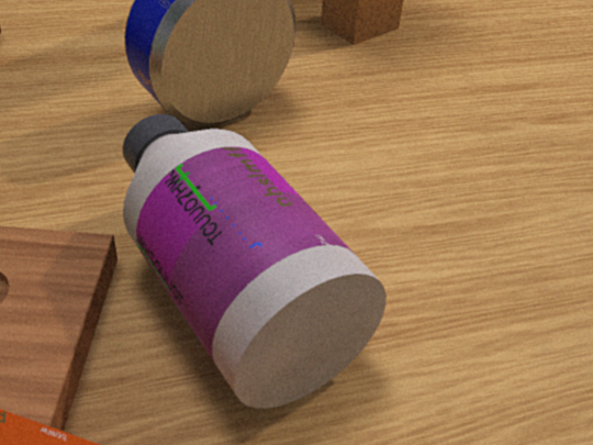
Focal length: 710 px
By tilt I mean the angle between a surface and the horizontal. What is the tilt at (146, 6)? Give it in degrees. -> ~54°
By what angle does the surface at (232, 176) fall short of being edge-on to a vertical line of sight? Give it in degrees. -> ~88°
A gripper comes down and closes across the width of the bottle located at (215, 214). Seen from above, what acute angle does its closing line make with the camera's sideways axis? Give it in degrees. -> ~36°
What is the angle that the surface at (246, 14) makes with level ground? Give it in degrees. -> ~90°
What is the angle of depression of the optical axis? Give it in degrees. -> ~43°
